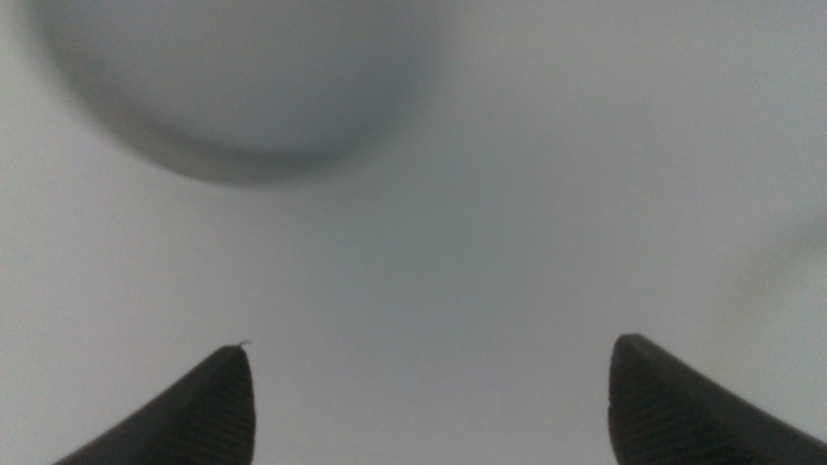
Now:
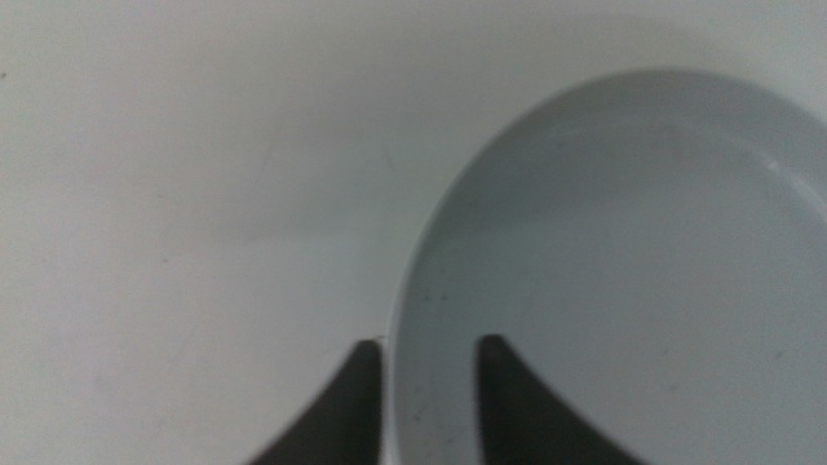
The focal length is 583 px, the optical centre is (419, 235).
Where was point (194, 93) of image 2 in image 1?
[626, 208]
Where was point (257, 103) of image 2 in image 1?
[660, 219]
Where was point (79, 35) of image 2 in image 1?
[571, 166]
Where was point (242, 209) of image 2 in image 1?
[643, 280]
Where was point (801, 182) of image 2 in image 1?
out of view
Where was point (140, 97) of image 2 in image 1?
[598, 206]
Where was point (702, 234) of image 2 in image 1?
out of view
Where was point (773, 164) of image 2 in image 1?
out of view
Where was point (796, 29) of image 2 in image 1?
out of view
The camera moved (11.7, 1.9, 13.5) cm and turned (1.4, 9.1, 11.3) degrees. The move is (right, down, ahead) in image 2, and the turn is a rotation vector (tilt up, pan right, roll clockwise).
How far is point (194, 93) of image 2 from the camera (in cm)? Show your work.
In image 1: (626, 208)
Lens distortion: small
Without the rotation = (626, 208) rotated by (-1.4, -9.1, -11.3) degrees = (519, 194)
Parallax in x = 519 - 194 = 325 px
Pixels from centre = 519 - 419 = 100 px
Depth = (focal length · move right - pixels from centre · move ahead) / parallax = (583 · 11.7 - 100 · 13.5) / 325 = (6821.1 - 1350) / 325 = 5471.1 / 325 = 16.8 cm
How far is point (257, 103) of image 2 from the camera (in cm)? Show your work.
In image 1: (660, 219)
Lens distortion: small
Without the rotation = (660, 219) rotated by (-1.4, -9.1, -11.3) degrees = (552, 198)
Parallax in x = 552 - 257 = 295 px
Pixels from centre = 552 - 419 = 133 px
Depth = (focal length · move right - pixels from centre · move ahead) / parallax = (583 · 11.7 - 133 · 13.5) / 295 = (6821.1 - 1795.5) / 295 = 5025.6 / 295 = 17.0 cm
